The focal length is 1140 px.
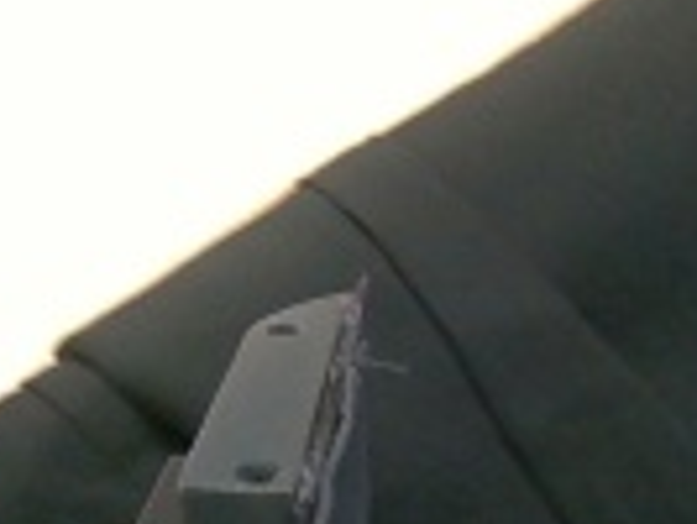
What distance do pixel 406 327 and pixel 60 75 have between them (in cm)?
8.0

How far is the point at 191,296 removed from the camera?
0.557 ft

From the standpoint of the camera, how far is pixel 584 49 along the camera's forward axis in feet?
0.705

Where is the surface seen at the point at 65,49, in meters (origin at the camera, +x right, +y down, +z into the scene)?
(-0.049, -0.037, 0.209)

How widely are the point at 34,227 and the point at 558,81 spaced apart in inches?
3.73

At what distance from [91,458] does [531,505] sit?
5.7cm

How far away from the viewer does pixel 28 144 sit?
195mm

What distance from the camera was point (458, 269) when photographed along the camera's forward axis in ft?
0.578

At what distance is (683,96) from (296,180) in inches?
2.90

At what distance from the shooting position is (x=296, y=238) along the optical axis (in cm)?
17.9

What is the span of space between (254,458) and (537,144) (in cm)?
13.0

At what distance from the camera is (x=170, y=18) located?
216mm

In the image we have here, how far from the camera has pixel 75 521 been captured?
0.454 ft

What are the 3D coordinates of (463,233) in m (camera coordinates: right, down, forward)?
(0.019, -0.004, 0.181)

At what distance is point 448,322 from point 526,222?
1.03 inches

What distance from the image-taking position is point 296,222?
181mm

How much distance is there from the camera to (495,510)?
0.146 meters

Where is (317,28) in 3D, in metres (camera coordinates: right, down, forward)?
(-0.005, -0.043, 0.217)
